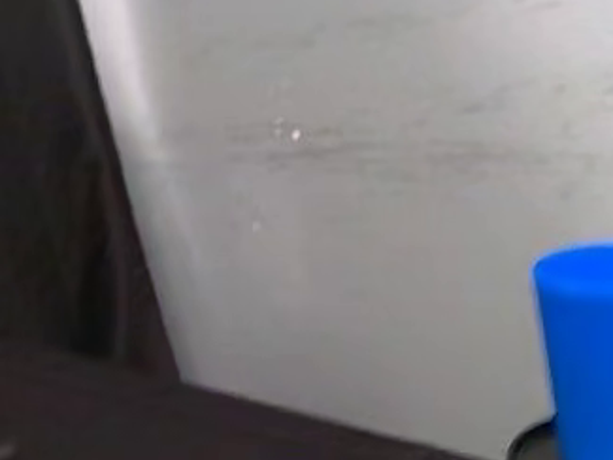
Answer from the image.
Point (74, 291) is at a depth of 94 cm.
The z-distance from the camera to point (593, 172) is 71 cm.
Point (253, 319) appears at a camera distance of 102 cm.
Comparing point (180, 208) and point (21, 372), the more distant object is point (180, 208).
